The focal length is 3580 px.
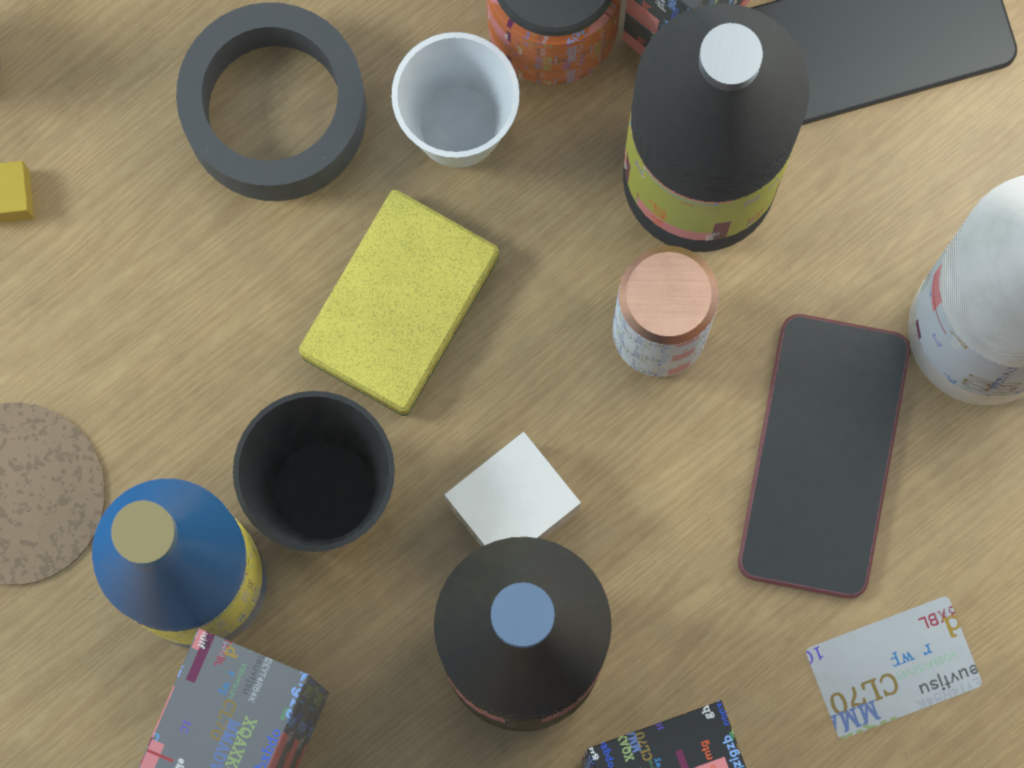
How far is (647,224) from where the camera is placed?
2.013 metres

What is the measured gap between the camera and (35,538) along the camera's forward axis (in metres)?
2.006

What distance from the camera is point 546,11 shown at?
6.299 ft

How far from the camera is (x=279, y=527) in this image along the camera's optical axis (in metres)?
1.959

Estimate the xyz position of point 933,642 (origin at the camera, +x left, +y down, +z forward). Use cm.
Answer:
(-23.5, 14.4, 200.0)

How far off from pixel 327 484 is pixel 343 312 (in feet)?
0.319

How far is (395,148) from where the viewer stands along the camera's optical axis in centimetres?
203.9

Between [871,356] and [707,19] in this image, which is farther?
[871,356]

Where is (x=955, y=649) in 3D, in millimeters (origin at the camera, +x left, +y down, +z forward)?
(-247, 148, 2000)

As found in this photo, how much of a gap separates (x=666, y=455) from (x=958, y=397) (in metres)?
0.167

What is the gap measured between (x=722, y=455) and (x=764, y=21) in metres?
0.310

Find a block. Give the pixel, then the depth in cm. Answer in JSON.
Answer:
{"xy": [513, 496], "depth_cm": 196.7}

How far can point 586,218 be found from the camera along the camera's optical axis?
2033mm

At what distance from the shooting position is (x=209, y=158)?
199.0cm

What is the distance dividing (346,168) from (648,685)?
0.339m

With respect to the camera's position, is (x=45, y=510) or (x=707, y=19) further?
(x=45, y=510)

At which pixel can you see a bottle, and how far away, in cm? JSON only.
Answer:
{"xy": [178, 562], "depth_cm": 176.2}

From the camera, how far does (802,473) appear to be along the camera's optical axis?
2005mm
